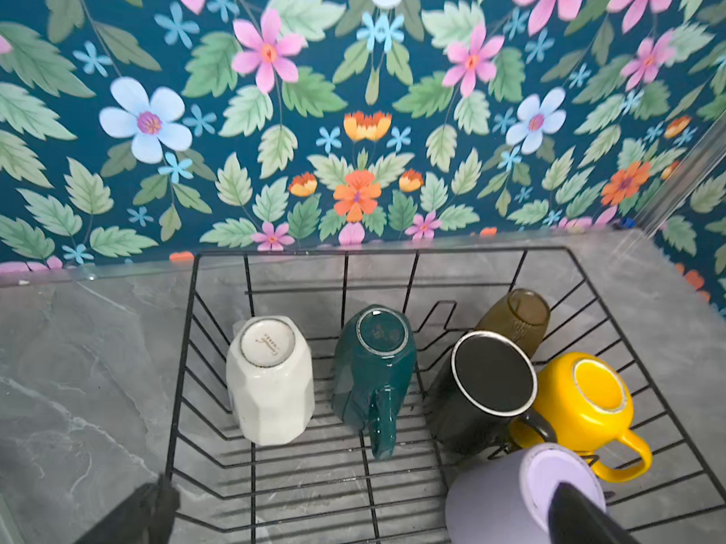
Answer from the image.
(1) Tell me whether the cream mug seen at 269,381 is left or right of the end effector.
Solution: Going by the photo, left.
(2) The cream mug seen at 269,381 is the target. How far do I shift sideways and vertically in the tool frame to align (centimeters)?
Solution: Move the gripper 7 centimeters to the left and 12 centimeters down.
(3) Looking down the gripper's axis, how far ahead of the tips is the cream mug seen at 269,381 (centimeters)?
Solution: 19 centimeters from the fingertips.
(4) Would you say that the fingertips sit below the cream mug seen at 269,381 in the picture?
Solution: Yes.
